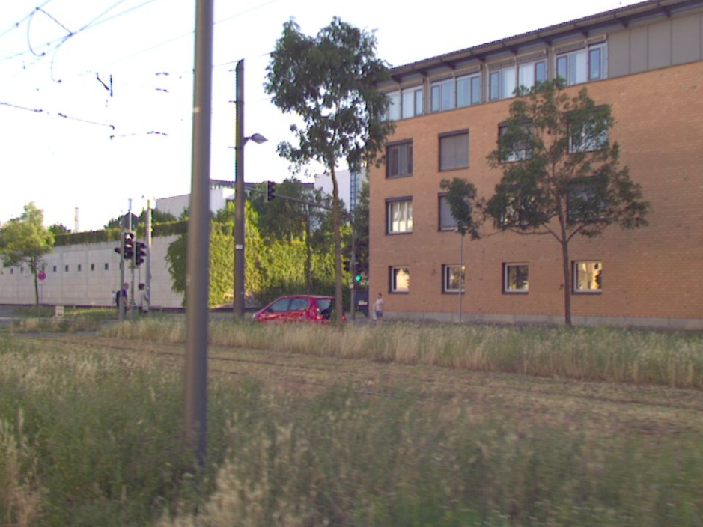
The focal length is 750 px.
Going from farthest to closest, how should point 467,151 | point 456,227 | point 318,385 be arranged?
point 467,151 > point 456,227 > point 318,385

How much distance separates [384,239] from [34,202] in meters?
31.7

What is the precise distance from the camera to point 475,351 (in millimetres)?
13814

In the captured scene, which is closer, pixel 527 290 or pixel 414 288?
pixel 527 290

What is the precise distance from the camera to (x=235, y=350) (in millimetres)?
16606

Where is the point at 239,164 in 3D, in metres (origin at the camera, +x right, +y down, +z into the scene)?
(-3.41, -2.96, 23.05)

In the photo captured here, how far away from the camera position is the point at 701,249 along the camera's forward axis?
30828 millimetres

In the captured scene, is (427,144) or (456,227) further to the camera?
(427,144)

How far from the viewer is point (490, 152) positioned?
1186 inches

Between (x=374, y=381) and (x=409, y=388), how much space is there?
3.01ft

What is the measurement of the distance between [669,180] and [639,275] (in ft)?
13.7

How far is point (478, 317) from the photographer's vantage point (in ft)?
51.3

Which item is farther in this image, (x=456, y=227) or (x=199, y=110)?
(x=456, y=227)

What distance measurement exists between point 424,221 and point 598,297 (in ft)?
35.2

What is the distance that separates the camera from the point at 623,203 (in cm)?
3313

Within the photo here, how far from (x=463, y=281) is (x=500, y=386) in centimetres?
2897

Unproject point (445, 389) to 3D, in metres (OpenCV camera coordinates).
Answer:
(1.25, 1.62, 9.82)

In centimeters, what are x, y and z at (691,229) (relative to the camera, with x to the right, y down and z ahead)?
(1423, -138, 3115)

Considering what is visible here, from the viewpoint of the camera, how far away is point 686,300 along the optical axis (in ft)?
102

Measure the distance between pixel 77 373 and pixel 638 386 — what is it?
24.0 feet

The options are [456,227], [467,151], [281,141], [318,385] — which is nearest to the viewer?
[318,385]

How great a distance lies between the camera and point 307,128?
20284 millimetres

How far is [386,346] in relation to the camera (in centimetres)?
1528
